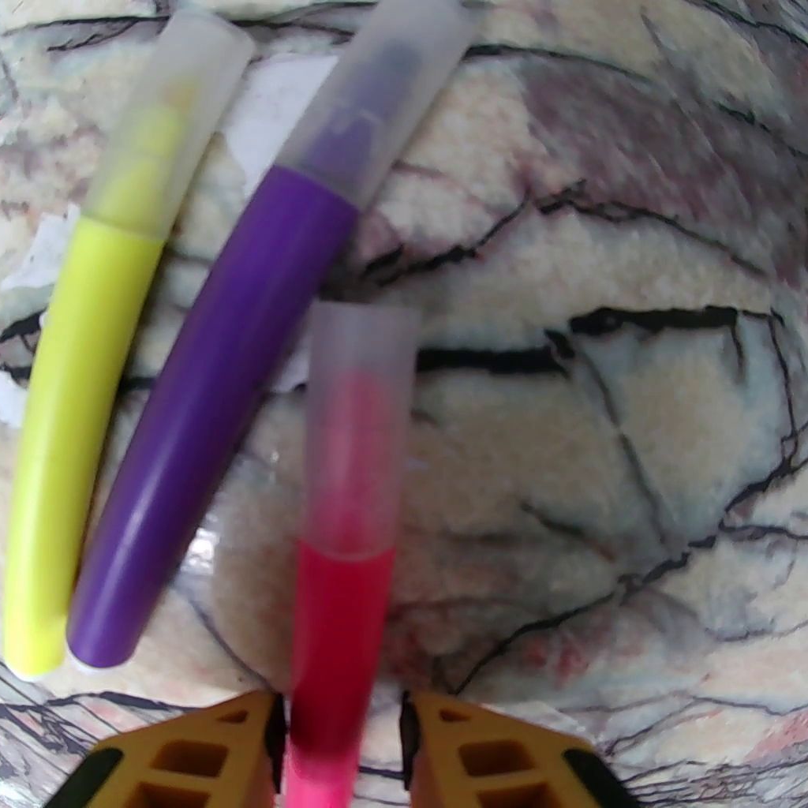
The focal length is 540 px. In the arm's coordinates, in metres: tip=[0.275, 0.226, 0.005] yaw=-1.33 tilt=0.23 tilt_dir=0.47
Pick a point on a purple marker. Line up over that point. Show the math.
Purple marker: at (359, 121)
Spot straight below the gripper: (358, 672)
Gap right in the image: about 0.001 m
Gap up in the image: about 0.092 m
Image right, in the arm's axes = (cos(yaw), sin(yaw)) = (cos(-1.33), sin(-1.33)) = (0.238, -0.971)
Image up, in the arm's axes = (-sin(yaw), cos(yaw)) = (0.971, 0.238)
Move = gap right * image right + gap up * image up = 0.001 * (0.238, -0.971) + 0.092 * (0.971, 0.238) = (0.090, 0.021) m
Target = tip + move = (0.275, 0.226) + (0.090, 0.021) = (0.365, 0.247) m
Length of the move = sqrt(0.090^2 + 0.021^2) = 0.092 m
Lined up before moving (within 0.02 m)? 0.092 >= 0.02, so no
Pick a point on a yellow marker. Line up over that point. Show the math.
Yellow marker: at (191, 76)
Spot straight below the gripper: (358, 672)
Gap right in the image: about -0.026 m
Gap up in the image: about 0.104 m
Image right, in the arm's axes = (cos(yaw), sin(yaw)) = (cos(-1.33), sin(-1.33)) = (0.238, -0.971)
Image up, in the arm's axes = (-sin(yaw), cos(yaw)) = (0.971, 0.238)
Move = gap right * image right + gap up * image up = -0.026 * (0.238, -0.971) + 0.104 * (0.971, 0.238) = (0.095, 0.050) m
Target = tip + move = (0.275, 0.226) + (0.095, 0.050) = (0.370, 0.276) m
Length of the move = sqrt(0.095^2 + 0.050^2) = 0.107 m
Lined up before moving (within 0.02 m)? 0.107 >= 0.02, so no
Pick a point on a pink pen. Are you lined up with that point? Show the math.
Pink pen: at (362, 346)
Spot straight below the gripper: (358, 672)
Gap right in the image: about 0.000 m
Gap up in the image: about 0.061 m
Image right, in the arm's axes = (cos(yaw), sin(yaw)) = (cos(-1.33), sin(-1.33)) = (0.238, -0.971)
Image up, in the arm's axes = (-sin(yaw), cos(yaw)) = (0.971, 0.238)
Move = gap right * image right + gap up * image up = 0.000 * (0.238, -0.971) + 0.061 * (0.971, 0.238) = (0.059, 0.015) m
Target = tip + move = (0.275, 0.226) + (0.059, 0.015) = (0.334, 0.241) m
Length of the move = sqrt(0.059^2 + 0.015^2) = 0.061 m
Lined up (within 0.02 m)? 0.061 >= 0.02, so no
